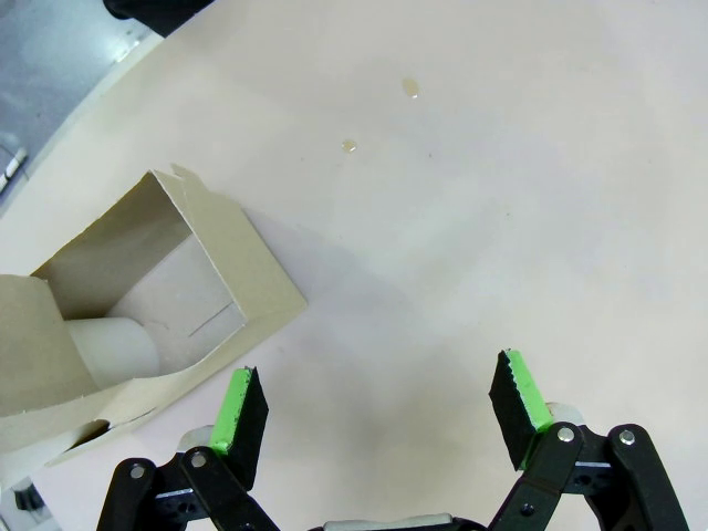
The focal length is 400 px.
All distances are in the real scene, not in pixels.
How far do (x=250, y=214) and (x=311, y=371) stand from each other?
10.8 centimetres

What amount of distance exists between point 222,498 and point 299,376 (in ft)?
0.549

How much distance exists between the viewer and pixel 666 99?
0.702ft

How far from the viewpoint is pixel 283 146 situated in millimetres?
253

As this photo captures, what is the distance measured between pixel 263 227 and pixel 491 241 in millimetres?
143

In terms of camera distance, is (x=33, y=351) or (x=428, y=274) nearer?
(x=33, y=351)

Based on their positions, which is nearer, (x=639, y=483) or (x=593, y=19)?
(x=639, y=483)

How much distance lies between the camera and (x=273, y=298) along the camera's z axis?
0.198 metres

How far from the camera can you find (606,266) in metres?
0.220

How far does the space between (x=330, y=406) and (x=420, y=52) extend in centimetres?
24.1

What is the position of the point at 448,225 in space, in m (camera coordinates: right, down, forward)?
(0.057, -0.028, 0.236)

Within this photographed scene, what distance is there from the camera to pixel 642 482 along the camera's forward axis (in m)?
0.068

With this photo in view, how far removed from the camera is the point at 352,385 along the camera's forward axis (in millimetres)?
241

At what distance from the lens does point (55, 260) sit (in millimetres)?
170

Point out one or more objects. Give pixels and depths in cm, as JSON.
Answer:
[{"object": "brown cardboard carrier", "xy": [167, 282], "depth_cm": 26.2}]

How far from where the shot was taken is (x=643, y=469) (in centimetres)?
7.0

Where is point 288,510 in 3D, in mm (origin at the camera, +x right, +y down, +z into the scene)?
(-46, 167, 243)
